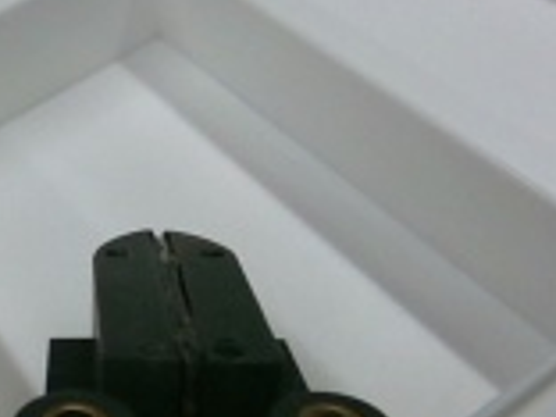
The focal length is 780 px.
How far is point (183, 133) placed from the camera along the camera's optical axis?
14.8cm

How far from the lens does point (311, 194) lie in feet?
0.458

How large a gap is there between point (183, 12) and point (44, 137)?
0.037m

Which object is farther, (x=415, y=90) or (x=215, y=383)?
(x=415, y=90)

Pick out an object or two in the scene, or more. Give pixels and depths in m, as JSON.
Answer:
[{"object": "white tray", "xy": [265, 51], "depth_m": 0.144}]

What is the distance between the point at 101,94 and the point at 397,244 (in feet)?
0.213

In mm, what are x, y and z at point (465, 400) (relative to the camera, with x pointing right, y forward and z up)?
(25, 116, -27)

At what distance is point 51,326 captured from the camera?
0.120 metres

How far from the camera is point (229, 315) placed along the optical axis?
83 millimetres

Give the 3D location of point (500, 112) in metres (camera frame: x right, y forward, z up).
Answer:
(0.038, 0.152, 0.017)

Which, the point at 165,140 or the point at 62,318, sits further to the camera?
the point at 165,140

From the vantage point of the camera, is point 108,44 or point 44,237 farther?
point 108,44

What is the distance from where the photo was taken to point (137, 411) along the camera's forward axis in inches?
2.98

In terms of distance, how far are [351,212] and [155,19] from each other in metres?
0.060

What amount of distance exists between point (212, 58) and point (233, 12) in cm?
1.2

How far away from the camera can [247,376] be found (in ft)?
0.250

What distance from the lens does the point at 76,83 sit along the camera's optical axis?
0.513ft

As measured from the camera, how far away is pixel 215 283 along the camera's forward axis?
3.51 inches
